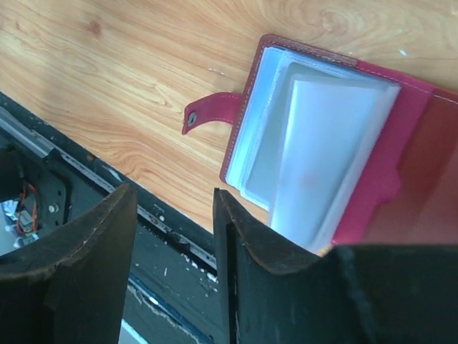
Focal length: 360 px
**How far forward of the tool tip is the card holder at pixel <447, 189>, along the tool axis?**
The card holder at pixel <447, 189> is 0.7 cm ahead.

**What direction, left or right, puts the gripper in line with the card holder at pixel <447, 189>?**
Right, no doubt.

